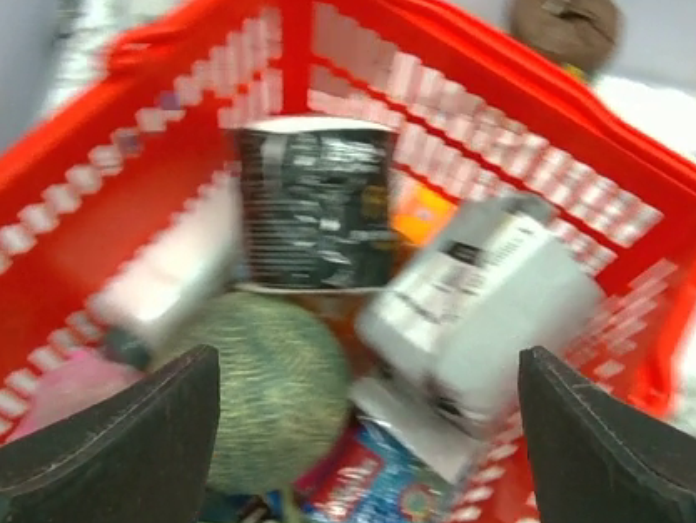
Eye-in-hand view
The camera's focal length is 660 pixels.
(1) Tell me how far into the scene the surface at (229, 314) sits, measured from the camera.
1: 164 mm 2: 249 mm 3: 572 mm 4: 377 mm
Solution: 4
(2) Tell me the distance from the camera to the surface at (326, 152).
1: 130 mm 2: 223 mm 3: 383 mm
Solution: 3
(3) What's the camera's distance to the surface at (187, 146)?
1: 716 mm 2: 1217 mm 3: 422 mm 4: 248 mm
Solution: 3
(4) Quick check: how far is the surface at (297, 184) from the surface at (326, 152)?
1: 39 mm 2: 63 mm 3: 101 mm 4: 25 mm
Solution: 4
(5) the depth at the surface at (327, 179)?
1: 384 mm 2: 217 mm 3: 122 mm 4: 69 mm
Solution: 1
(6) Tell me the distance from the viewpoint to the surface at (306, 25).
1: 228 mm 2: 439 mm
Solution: 2
